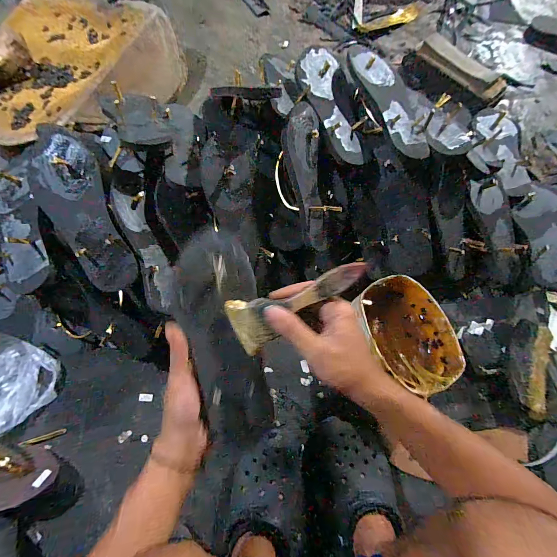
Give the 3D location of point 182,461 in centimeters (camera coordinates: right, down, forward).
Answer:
(-9.7, 18.6, 31.0)

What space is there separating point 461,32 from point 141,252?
1000mm

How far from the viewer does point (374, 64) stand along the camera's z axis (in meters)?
0.53

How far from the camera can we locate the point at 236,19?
0.82 metres

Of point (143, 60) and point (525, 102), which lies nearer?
point (143, 60)

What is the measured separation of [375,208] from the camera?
540 mm

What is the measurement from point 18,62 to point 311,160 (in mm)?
714

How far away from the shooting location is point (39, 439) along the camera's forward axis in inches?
19.76

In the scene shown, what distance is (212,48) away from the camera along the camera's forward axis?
2.612ft

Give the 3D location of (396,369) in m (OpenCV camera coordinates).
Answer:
(0.206, 0.158, 0.533)

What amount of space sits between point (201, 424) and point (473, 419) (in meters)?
0.51

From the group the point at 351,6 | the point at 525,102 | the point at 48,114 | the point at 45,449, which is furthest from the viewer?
the point at 351,6

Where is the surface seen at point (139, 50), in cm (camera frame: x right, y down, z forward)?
(-30.5, -50.1, 67.4)

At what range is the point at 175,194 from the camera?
1.539ft

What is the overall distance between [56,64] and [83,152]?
0.49m

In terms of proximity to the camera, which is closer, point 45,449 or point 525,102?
point 45,449

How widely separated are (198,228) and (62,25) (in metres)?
0.73

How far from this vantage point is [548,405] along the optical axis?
542mm

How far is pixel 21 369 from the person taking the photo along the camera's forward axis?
0.55m

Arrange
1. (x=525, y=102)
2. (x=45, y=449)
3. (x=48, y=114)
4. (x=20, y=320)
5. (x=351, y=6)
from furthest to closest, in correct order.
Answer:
(x=351, y=6)
(x=525, y=102)
(x=48, y=114)
(x=20, y=320)
(x=45, y=449)

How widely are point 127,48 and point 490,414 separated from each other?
1027mm

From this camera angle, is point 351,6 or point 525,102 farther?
point 351,6

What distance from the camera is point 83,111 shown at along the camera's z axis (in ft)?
2.11
